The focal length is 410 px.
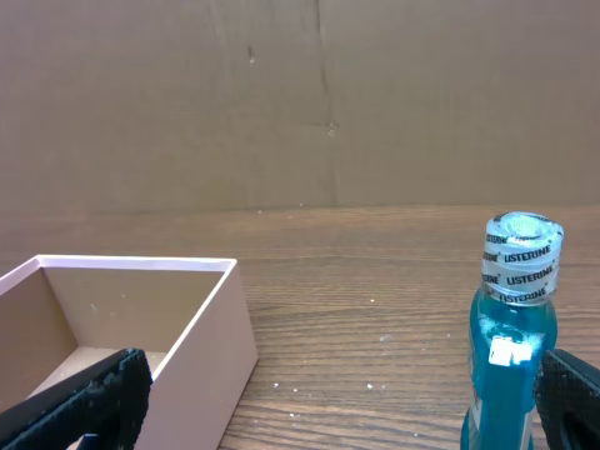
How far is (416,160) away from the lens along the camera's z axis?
22.71 inches

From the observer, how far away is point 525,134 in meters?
0.525

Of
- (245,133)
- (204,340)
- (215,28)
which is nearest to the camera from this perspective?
(204,340)

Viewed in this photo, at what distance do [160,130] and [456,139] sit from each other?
44.6 cm

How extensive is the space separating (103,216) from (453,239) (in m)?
0.579

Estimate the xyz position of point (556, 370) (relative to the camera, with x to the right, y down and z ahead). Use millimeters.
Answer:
(54, 31, 81)

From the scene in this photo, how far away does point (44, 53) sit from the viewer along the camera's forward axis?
632 mm

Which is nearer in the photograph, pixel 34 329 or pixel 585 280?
pixel 34 329

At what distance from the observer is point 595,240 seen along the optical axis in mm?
454

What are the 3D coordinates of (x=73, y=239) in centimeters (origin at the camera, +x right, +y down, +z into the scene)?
(-34.6, 2.2, 65.3)

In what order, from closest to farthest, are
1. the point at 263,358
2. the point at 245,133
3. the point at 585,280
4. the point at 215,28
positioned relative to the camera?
the point at 263,358 < the point at 585,280 < the point at 215,28 < the point at 245,133

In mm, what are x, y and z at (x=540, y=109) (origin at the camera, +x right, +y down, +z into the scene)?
(319, -153, 507)

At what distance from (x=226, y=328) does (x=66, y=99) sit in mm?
545

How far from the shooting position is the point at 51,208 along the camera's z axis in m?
0.766

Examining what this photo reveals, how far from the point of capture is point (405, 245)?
505 mm

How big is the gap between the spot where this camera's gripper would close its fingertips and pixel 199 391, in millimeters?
194

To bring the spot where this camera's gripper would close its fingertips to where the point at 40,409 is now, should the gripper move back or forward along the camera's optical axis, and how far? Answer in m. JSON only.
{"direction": "back", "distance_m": 0.025}

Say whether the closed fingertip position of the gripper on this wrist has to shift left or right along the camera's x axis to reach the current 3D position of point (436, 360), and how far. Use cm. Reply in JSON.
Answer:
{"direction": "right", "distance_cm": 10.6}

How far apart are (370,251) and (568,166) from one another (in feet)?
1.009

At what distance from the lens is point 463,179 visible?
0.573 metres

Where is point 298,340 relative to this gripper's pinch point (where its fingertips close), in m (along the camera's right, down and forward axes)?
(-0.009, 0.072, 0.282)

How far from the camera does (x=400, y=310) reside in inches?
15.46

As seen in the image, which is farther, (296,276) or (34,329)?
(296,276)

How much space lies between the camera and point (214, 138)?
2.079 ft

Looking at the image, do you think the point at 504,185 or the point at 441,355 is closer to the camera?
the point at 441,355

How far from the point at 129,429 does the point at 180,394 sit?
160 millimetres

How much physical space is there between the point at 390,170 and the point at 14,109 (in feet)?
1.993
